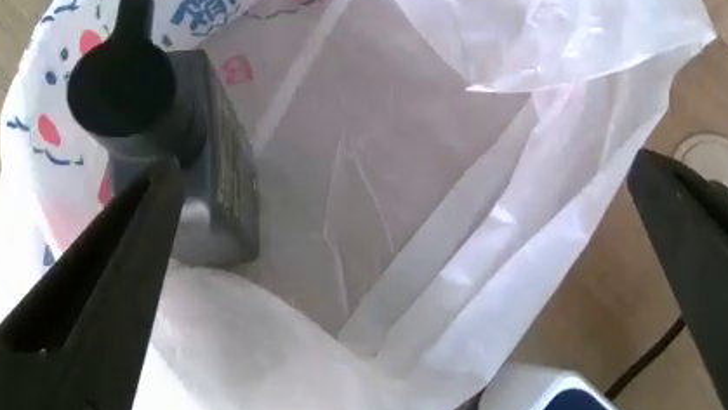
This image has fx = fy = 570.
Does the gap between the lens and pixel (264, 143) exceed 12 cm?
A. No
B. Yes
B.
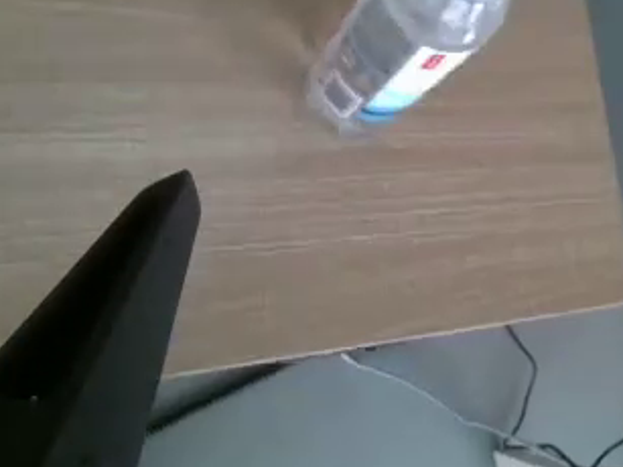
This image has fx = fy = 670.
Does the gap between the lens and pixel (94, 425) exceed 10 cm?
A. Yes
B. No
B.
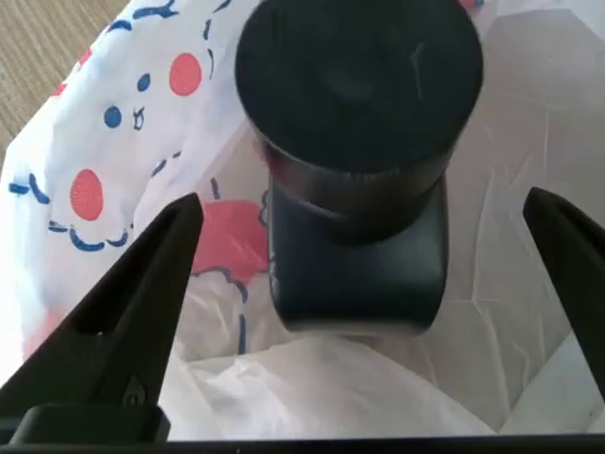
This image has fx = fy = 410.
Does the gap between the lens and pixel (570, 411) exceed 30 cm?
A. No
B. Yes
A.
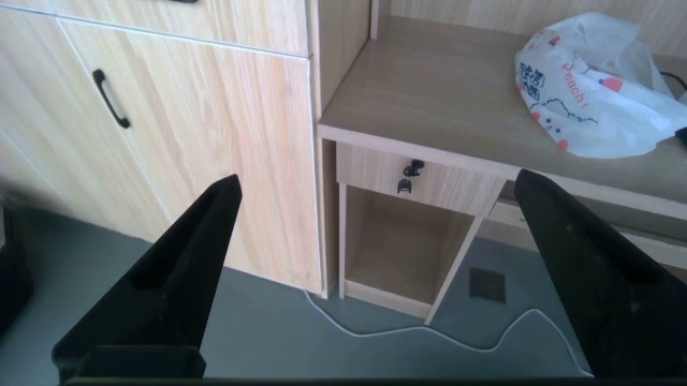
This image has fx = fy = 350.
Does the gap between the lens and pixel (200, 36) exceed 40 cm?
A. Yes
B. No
A.
